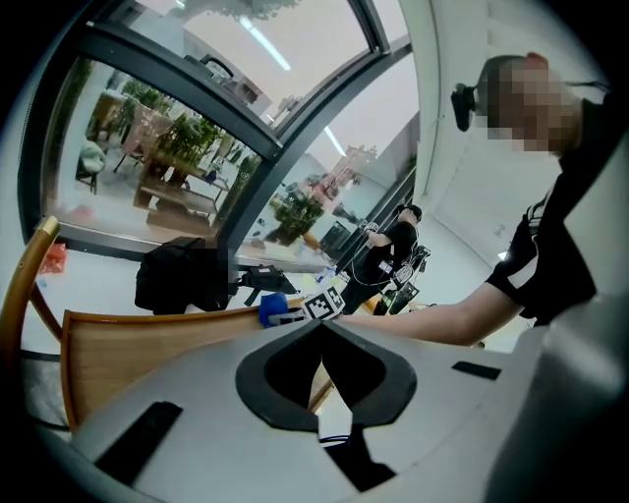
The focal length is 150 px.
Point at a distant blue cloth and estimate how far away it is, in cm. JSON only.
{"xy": [271, 307], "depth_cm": 37.6}
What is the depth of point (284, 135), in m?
0.493
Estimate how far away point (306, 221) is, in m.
1.133
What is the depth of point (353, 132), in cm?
76.2
